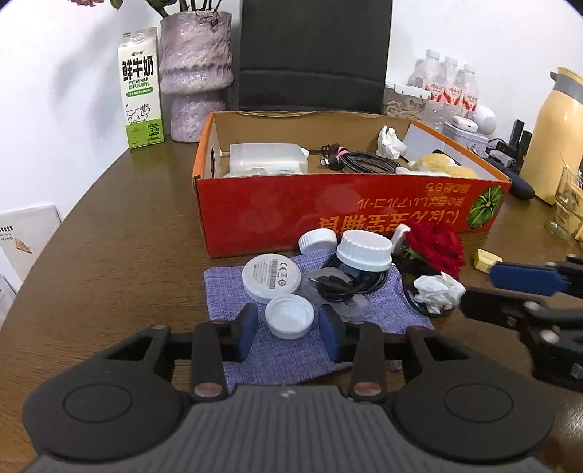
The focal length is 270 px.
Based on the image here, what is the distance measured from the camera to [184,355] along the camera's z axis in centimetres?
8.9

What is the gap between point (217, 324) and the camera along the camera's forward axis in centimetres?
10.1

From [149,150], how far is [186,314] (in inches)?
14.24

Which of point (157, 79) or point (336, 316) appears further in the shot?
point (157, 79)

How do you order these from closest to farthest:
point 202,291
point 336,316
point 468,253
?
point 336,316
point 202,291
point 468,253

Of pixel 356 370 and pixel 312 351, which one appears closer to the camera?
pixel 356 370

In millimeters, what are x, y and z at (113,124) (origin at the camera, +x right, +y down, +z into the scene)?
(-386, -262, 465)

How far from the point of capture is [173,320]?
16.1 centimetres

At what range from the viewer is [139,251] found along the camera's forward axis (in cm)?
21.0

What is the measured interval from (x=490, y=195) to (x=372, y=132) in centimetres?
21.9

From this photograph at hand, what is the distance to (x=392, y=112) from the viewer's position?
17.30 inches

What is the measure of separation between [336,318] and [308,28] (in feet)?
1.415

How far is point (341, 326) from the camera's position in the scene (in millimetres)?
106

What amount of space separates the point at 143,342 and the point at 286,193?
12.9 cm

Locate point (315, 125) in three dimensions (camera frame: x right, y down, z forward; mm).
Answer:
(38, -170, 366)

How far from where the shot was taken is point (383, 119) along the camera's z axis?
14.85 inches

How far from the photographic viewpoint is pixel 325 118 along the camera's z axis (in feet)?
1.188

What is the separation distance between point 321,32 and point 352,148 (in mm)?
206

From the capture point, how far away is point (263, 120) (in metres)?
0.350

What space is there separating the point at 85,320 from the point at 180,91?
36.3cm

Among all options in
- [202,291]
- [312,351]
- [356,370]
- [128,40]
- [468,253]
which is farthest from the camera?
[128,40]

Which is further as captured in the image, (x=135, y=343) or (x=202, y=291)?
(x=202, y=291)

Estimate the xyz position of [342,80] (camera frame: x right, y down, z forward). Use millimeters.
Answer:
(89, -273, 390)
